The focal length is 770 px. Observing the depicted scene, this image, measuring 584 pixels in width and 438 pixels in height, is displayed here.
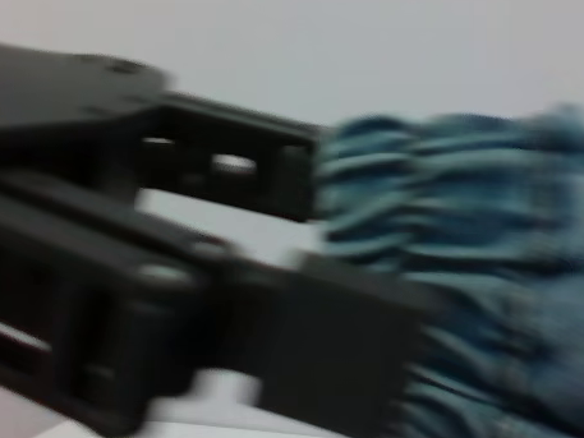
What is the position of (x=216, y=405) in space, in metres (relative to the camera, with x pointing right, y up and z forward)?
(-0.066, -0.163, 0.680)

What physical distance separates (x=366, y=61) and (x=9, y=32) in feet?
1.18

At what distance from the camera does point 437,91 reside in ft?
1.41

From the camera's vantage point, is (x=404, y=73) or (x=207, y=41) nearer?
(x=404, y=73)

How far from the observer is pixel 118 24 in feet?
1.92

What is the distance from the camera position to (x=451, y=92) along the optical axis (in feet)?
1.39

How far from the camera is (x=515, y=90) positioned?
1.313 feet

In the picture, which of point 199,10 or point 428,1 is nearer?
point 428,1

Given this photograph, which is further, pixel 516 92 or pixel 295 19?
pixel 295 19

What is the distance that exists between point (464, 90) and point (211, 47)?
19.3cm

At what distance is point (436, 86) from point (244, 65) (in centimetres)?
14.6

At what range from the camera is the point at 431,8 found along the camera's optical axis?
1.365 ft

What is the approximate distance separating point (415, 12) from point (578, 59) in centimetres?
9.3

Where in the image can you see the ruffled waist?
[488,276]

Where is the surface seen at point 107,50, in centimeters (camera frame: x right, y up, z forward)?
(-14.1, 12.9, 59.7)

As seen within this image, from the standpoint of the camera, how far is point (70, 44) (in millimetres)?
625

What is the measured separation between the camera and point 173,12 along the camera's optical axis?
544 millimetres

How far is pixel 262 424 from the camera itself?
65.7cm
